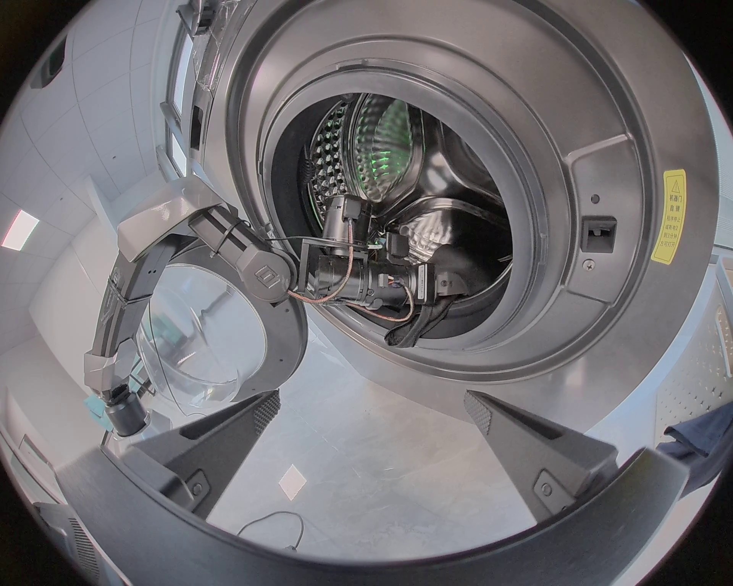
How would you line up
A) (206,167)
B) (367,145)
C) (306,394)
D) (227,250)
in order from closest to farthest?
(227,250) < (206,167) < (367,145) < (306,394)

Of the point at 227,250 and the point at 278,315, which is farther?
the point at 278,315

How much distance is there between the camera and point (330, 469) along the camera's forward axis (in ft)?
1.44

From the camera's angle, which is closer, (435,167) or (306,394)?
(435,167)

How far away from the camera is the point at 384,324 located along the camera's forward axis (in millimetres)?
325

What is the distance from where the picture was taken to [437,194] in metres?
0.39

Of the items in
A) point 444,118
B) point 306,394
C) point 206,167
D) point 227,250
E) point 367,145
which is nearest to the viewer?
point 444,118

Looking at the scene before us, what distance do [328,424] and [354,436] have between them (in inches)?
4.31

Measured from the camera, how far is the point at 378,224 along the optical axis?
0.55 metres

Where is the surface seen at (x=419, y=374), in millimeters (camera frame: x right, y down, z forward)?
(93, 149, 335)

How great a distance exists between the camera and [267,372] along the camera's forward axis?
403mm

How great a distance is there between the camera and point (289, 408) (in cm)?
68.0

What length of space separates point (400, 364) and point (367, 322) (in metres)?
0.10

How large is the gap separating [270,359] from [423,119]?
575 millimetres

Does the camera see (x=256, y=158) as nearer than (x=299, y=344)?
Yes

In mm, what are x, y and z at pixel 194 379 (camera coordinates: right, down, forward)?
(-398, 203, 342)

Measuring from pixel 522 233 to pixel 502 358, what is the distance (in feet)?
0.49

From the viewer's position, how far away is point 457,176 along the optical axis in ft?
1.09

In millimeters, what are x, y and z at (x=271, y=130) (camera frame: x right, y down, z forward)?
(-92, -153, 145)

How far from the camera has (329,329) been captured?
1.510 ft

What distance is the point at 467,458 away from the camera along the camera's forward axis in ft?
1.10

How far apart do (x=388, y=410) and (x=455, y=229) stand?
516 mm

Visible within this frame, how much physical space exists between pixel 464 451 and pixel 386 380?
26.4cm
